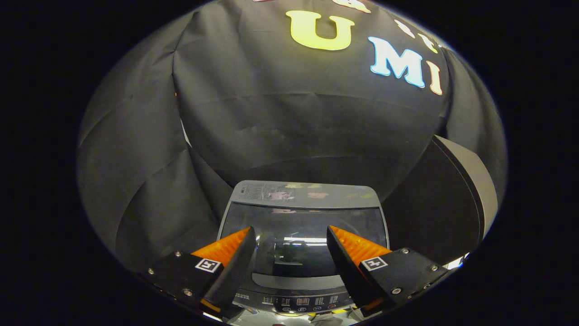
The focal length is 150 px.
In terms of depth, which comes first from the camera: the spot at <184, 182> or the spot at <363, 178>?
spot at <184, 182>
Compared with the spot at <200, 168>, is the spot at <198, 136> farther from the camera? Write 1 for yes and 0 for no.
0
Can you tell me which is farther away, the spot at <282, 106> or the spot at <310, 166>?
spot at <310, 166>
Estimate depth: the spot at <271, 132>. Answer in inches.
18.5
